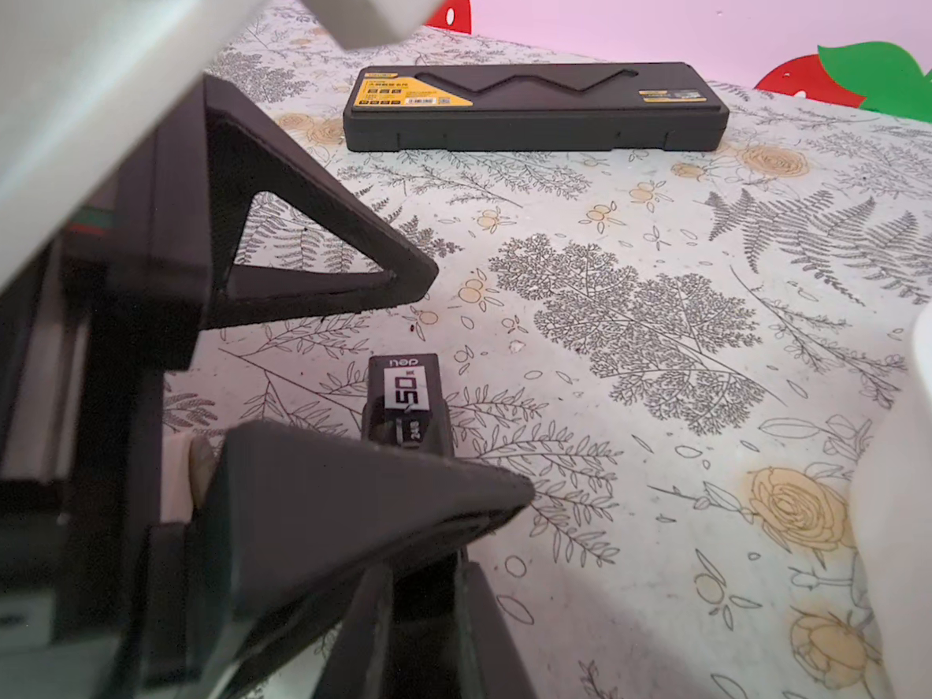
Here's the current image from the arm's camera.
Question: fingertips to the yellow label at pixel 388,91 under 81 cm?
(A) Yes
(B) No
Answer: (A)

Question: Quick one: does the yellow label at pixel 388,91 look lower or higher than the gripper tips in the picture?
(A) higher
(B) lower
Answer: (A)

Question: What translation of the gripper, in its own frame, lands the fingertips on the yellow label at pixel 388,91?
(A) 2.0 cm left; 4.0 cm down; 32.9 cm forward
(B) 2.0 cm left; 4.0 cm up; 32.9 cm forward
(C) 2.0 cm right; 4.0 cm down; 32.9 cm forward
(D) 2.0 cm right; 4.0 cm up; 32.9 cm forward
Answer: (B)

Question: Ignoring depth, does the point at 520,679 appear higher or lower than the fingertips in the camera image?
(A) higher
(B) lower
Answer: (B)

